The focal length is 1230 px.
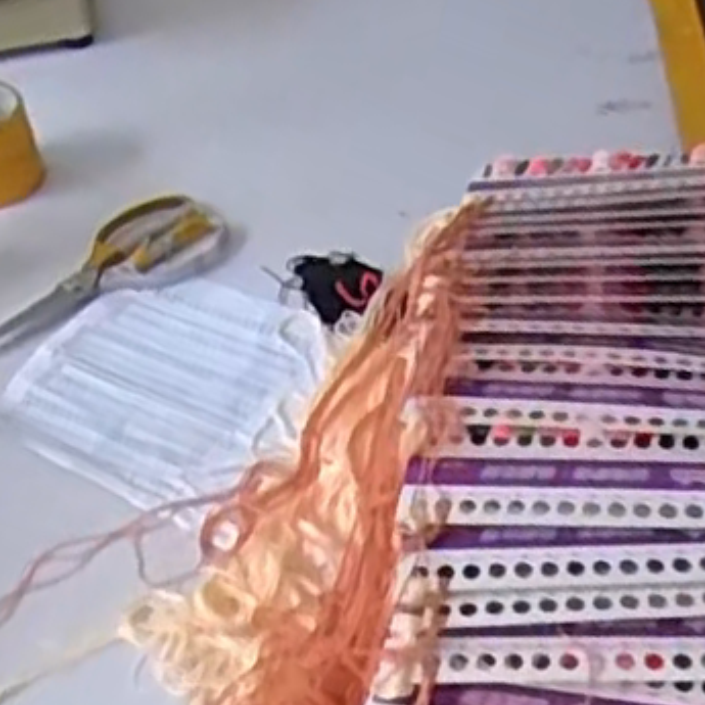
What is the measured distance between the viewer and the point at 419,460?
0.713 metres

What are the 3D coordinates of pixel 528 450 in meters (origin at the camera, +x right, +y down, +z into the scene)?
(0.103, 0.057, 0.715)

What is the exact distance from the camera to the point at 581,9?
133.3 cm

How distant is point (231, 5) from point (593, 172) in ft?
1.836

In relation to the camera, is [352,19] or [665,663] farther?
[352,19]

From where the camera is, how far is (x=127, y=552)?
79.8 cm

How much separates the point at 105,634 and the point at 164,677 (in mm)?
59

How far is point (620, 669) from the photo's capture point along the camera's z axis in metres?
0.588

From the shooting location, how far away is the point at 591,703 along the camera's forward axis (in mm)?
583

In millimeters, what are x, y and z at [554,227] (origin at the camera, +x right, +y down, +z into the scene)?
(154, -95, 928)

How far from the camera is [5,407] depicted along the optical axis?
90.4cm

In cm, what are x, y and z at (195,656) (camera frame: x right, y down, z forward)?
(-9.3, 18.0, 73.4)

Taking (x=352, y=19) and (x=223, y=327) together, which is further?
(x=352, y=19)

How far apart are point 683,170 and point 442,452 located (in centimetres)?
39.4

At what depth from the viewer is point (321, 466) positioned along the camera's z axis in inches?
31.89

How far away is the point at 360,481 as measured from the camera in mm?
791

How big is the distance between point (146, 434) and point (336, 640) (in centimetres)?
25.7

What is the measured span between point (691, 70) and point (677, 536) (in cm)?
63.6

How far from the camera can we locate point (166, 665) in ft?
2.365

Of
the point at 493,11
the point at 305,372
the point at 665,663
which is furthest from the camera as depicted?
the point at 493,11

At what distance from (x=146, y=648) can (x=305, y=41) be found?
0.851 meters

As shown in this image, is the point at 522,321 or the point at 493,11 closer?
the point at 522,321

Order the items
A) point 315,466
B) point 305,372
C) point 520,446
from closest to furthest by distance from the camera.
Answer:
point 520,446, point 315,466, point 305,372
